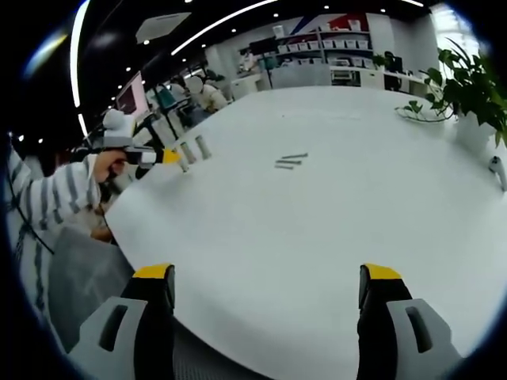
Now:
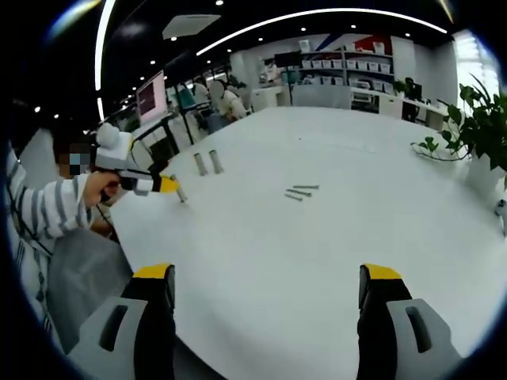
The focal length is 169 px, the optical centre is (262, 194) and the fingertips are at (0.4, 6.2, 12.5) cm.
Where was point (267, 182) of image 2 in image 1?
[255, 158]
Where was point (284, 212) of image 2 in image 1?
[276, 182]
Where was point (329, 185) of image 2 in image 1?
[317, 154]
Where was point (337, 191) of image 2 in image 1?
[326, 156]
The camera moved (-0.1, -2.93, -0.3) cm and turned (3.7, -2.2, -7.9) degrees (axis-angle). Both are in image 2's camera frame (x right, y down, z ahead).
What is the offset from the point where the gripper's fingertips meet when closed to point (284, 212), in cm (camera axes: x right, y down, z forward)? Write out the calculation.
In image 1: (276, 182)
Lens distortion: small
Without the rotation = (276, 182) rotated by (-3.7, 2.2, 7.9) degrees = (283, 195)
Disparity in y = 195 - 212 = -17 px
Pixels from centre = 195 - 194 = 1 px
Depth = (focal length * move down - pixels from centre * move ahead) / disparity = (169 * (-2.93) - 1 * (-0.3)) / (-17) = (-495.17 - (-0.3)) / (-17) = -494.87 / (-17) = 29.1 cm
Right of the camera: about 4.0 cm
Down from the camera: about 3.3 cm
Offset = (right, down, depth) - fingertips = (4.0, 3.3, 29.1) - (0.4, 6.2, 12.5) = (3.6, -2.9, 16.6) cm
Between the fingers? no
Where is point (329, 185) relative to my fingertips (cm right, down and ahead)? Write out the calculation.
In image 1: (317, 154)
Lens distortion: too large to triangulate
Estimated depth: about 32.8 cm
Right of the camera: about 13.8 cm
Down from the camera: about -1.7 cm
Offset = (right, down, depth) - fingertips = (13.8, -1.7, 32.8) - (0.4, 6.2, 12.5) = (13.4, -7.9, 20.3) cm
Between the fingers? no
